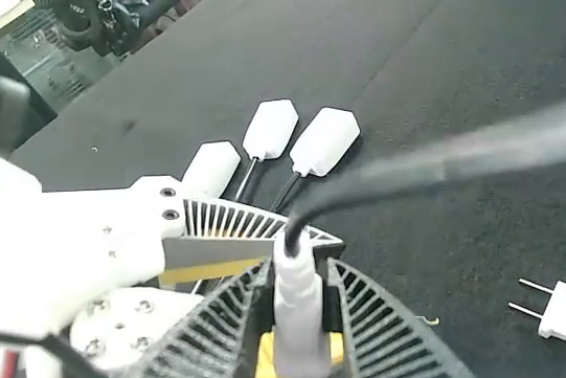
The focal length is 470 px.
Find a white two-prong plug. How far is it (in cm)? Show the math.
Location: (296, 314)
Edges: (273, 306), (323, 305)
Apparent size = √((323 - 273)² + (306 - 305)²) = 50 px
True size ≈ 1.2 cm
Distance from the camera = focal length · true size / apparent size = 470 · 1.2 / 50 = 11.3 cm
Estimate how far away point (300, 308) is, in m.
0.110
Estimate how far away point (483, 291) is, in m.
0.223
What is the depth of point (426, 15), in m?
0.393
